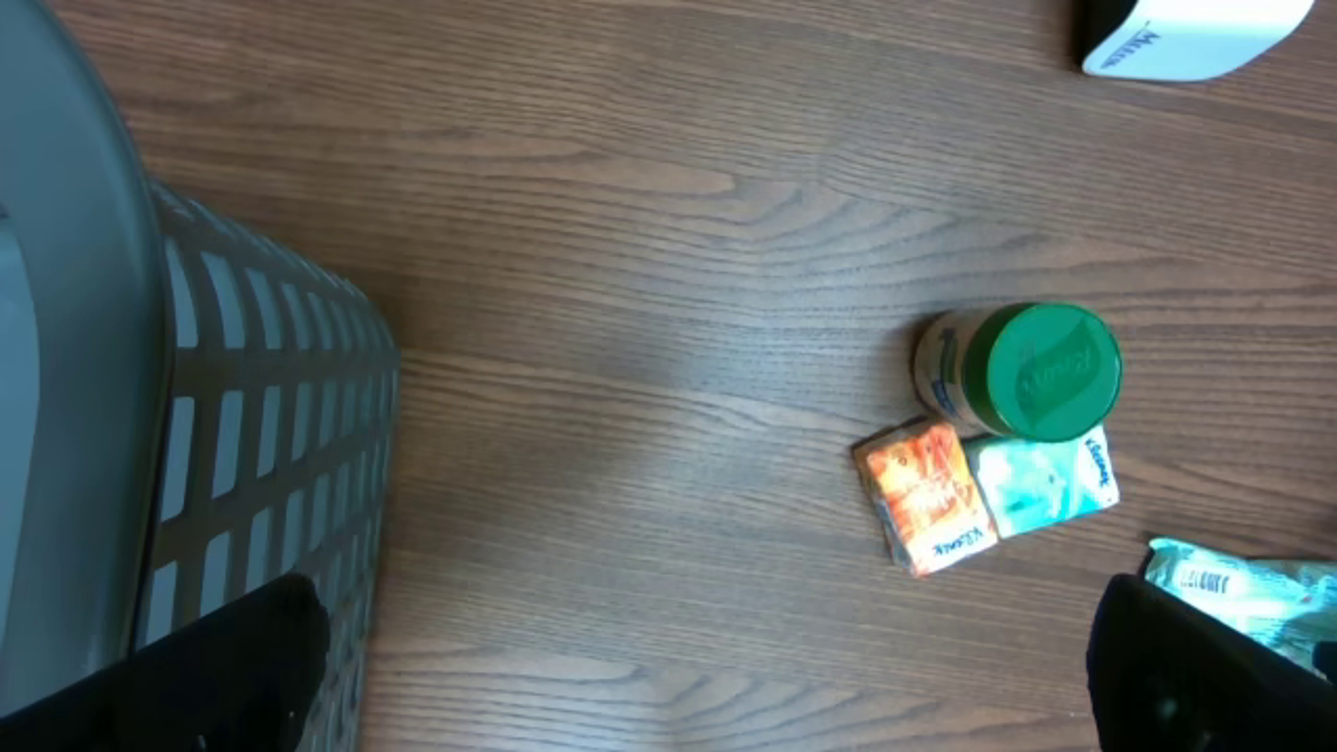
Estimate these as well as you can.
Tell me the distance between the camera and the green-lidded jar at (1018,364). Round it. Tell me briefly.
Around 12in.
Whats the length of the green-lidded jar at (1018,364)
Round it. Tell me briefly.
Estimated 4in.
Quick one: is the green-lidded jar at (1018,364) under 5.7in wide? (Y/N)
Y
